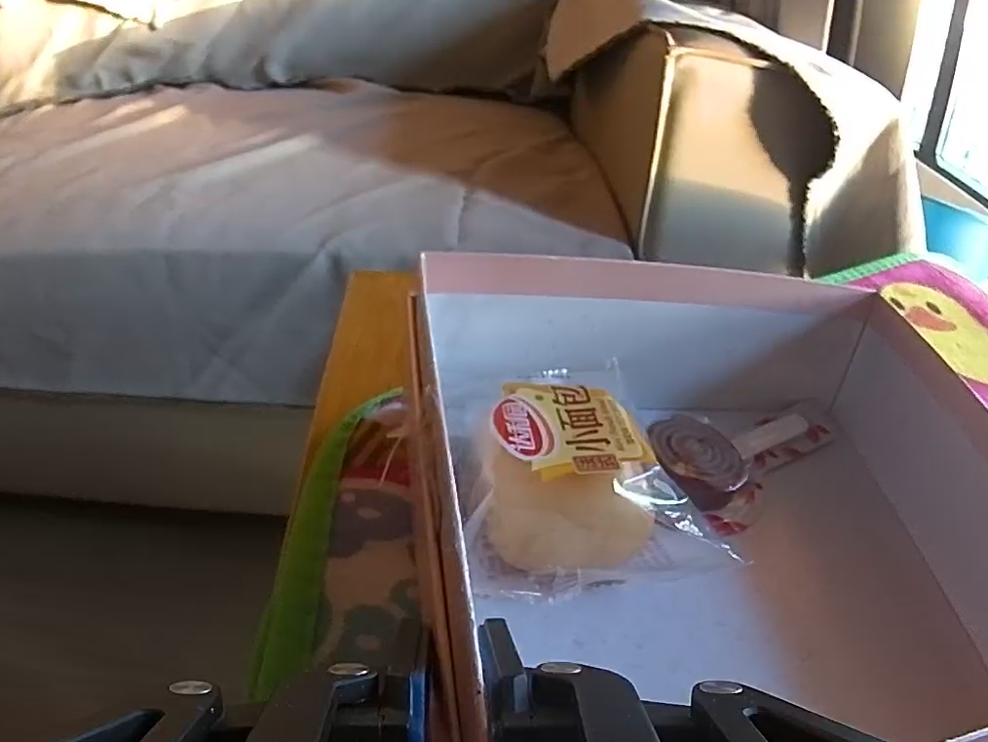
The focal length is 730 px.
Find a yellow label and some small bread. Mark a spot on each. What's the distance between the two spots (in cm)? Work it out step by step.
Yellow label: pixel (567, 430), depth ≈ 22.1 cm
Small bread: pixel (567, 523), depth ≈ 20.9 cm
Difference in the image plane ≈ 2.7 cm
Depth difference = 22.1 - 20.9 = 1.2 cm
Distance = √(difference in the image plane² + depth difference²) = √(2.7² + 1.2²) = 3.0 cm
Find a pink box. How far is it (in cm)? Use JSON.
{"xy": [919, 593], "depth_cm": 21.4}
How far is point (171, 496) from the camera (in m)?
0.823
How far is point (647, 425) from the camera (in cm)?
28.1
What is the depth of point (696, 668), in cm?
20.0
